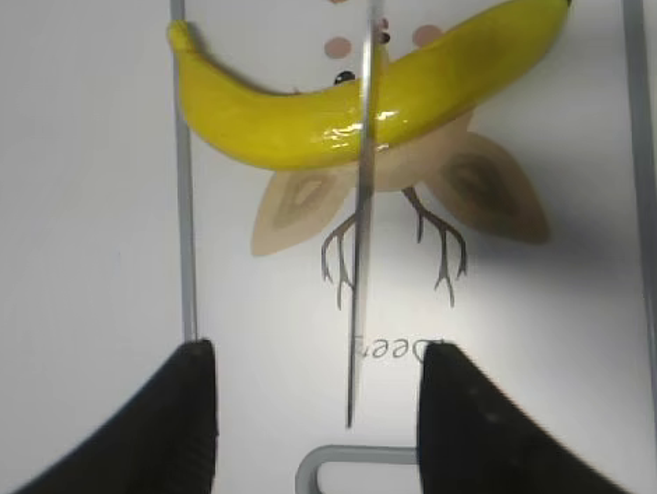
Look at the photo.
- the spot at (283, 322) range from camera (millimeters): 341
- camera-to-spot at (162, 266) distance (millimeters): 360
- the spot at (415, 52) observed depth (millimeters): 293
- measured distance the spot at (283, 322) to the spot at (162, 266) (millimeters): 73
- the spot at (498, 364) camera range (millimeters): 318
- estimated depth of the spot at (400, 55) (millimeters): 322
